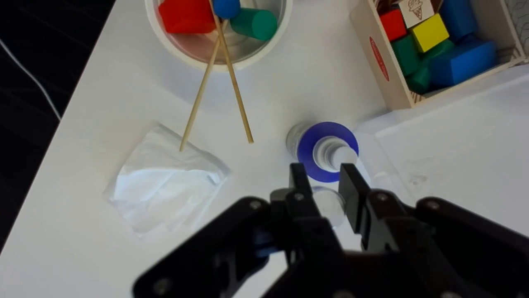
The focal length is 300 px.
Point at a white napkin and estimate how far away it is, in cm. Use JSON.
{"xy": [164, 187], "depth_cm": 38.0}
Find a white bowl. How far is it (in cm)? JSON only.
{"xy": [190, 46], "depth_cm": 34.0}
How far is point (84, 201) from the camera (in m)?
0.39
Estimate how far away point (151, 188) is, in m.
0.37
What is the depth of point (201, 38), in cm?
36.2
